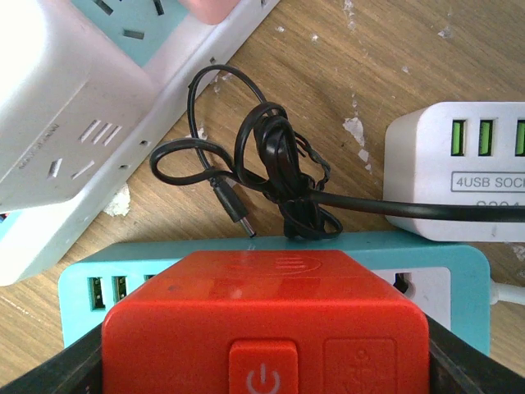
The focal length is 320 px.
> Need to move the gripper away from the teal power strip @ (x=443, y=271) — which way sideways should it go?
left
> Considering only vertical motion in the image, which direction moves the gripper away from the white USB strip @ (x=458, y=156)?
down
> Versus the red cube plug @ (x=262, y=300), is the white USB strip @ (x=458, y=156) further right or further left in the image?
right
